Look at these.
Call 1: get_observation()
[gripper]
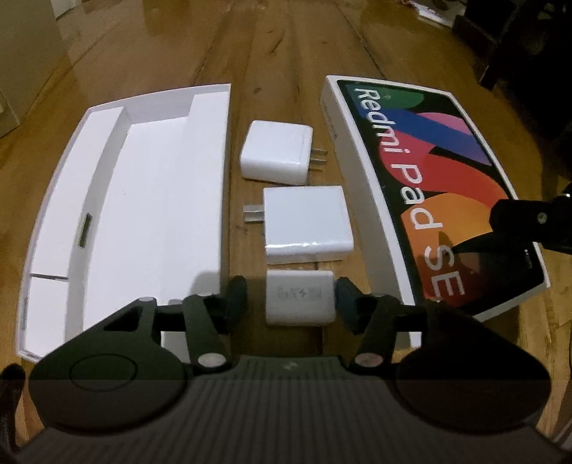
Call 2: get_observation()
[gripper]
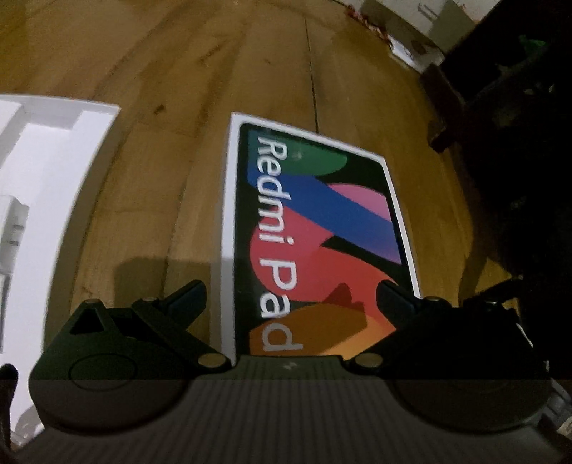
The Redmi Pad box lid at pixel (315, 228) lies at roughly 19.4 cm from the camera.
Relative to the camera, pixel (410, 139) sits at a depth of 43.7 cm.
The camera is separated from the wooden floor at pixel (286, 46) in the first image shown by 35.8 cm.
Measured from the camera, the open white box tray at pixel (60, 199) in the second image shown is 12.5 cm away.
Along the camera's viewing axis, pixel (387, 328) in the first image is 7.6 cm out.
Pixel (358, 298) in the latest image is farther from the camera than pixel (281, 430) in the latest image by 14.5 cm.
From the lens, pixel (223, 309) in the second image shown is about 14.1 cm away.
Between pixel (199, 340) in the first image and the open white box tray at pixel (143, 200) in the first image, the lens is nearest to pixel (199, 340) in the first image.
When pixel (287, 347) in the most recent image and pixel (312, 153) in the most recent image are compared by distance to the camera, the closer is pixel (287, 347) in the most recent image.
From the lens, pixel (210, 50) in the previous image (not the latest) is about 34.0 cm away.
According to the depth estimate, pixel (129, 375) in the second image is 4.7 cm from the camera.
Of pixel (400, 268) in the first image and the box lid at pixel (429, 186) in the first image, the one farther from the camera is the box lid at pixel (429, 186) in the first image.
